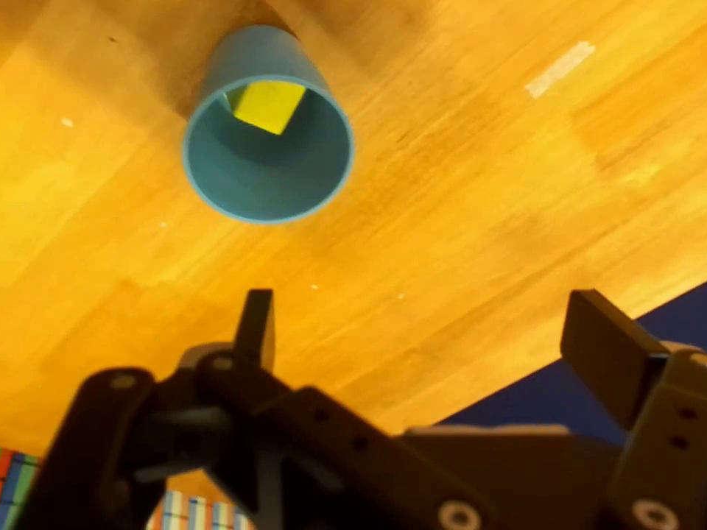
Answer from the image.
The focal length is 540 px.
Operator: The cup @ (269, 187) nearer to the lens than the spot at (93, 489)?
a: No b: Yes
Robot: a
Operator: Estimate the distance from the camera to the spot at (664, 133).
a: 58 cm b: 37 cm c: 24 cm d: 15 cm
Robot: b
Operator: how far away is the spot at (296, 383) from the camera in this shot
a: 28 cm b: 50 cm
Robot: b
